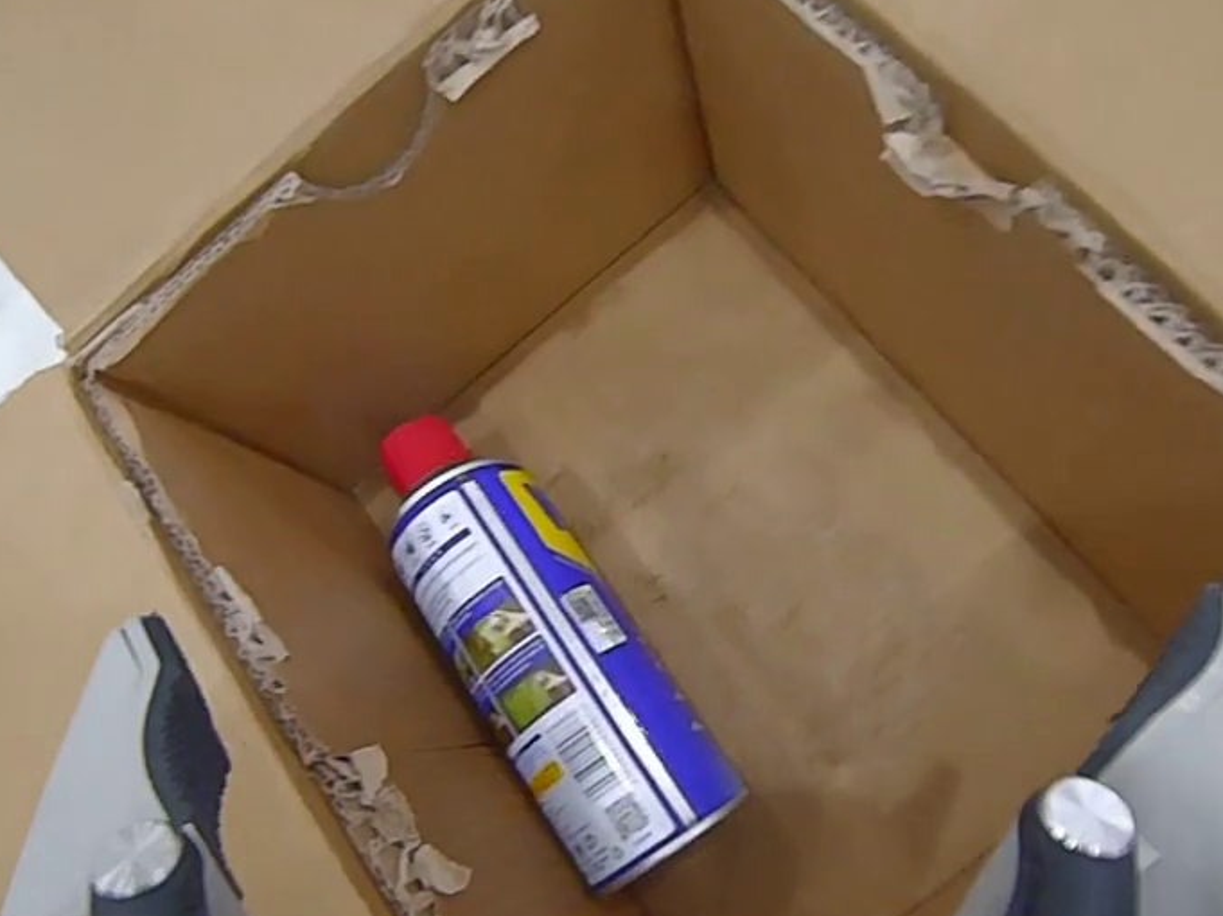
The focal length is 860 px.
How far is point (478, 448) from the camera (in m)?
0.388
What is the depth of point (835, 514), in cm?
35.0
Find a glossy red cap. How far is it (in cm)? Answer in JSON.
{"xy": [417, 449], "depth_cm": 34.0}
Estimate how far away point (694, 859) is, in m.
0.338
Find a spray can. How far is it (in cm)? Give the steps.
Position in the image: (609, 746)
Edges: (465, 685), (612, 591)
Apparent span = √((612 - 465)² + (685 - 591)²) = 174 px
True span ≈ 6.2 cm
Depth = focal length · true span / apparent span = 860 · 6.2 / 174 = 30.6 cm
